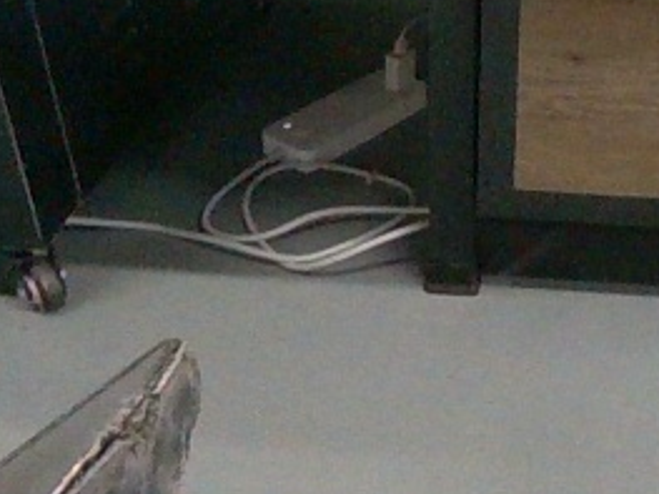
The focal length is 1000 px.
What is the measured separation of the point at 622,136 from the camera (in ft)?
2.639

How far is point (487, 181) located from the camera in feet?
2.835

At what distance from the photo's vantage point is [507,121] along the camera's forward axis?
2.696 feet

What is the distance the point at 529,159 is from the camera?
2.756ft

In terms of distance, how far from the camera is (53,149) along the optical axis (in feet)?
3.215

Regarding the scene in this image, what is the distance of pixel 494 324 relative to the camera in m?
0.894

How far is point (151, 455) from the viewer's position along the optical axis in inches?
3.68
